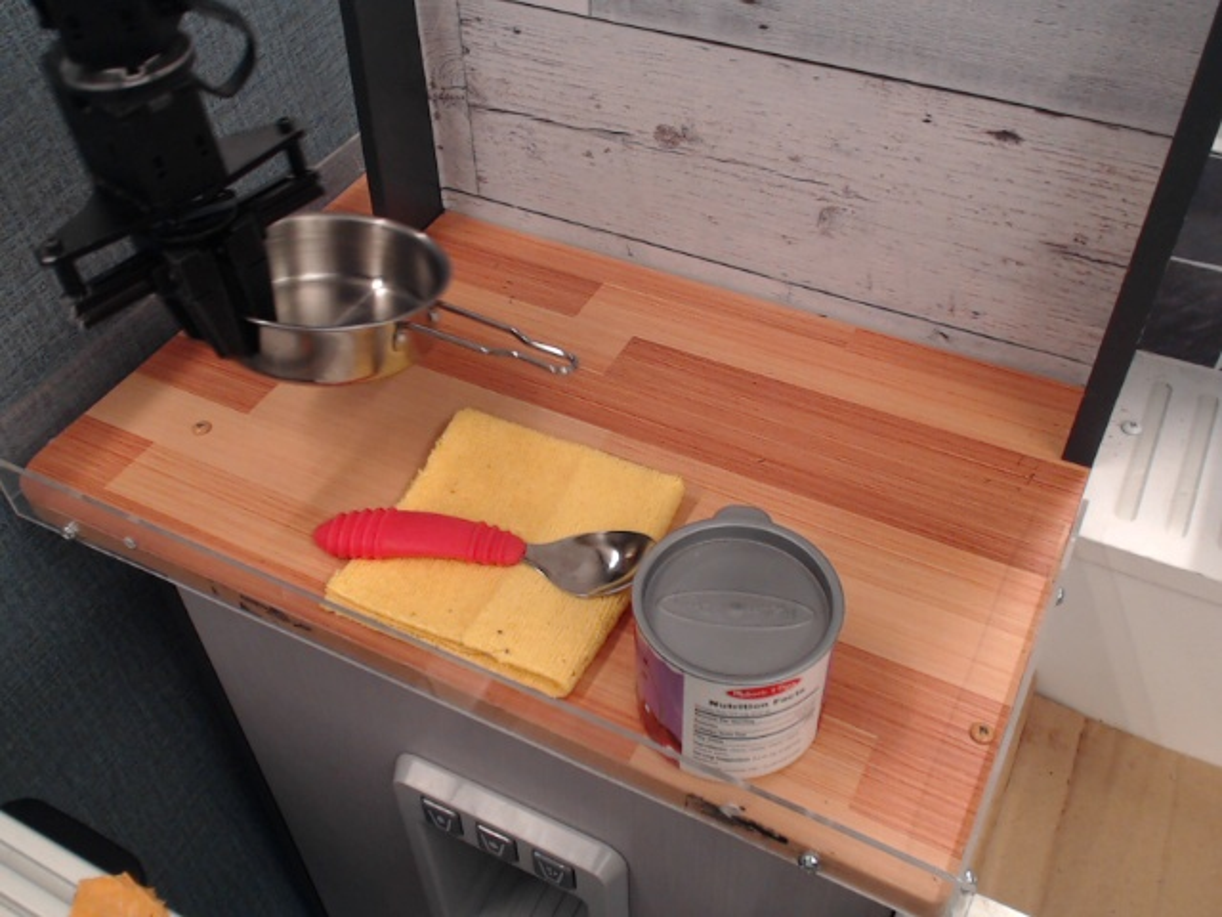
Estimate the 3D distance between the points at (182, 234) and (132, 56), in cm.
6.8
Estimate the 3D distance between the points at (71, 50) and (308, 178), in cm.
9.4
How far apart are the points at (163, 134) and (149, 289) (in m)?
0.054
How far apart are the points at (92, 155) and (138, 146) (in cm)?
3.7
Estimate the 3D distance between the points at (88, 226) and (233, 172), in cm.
5.0
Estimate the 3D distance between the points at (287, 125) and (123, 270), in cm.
7.8
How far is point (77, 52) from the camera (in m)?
0.345
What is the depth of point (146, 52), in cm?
34.7
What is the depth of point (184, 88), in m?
0.365
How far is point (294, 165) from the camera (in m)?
0.418
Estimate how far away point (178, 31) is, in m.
0.367
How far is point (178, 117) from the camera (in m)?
0.367
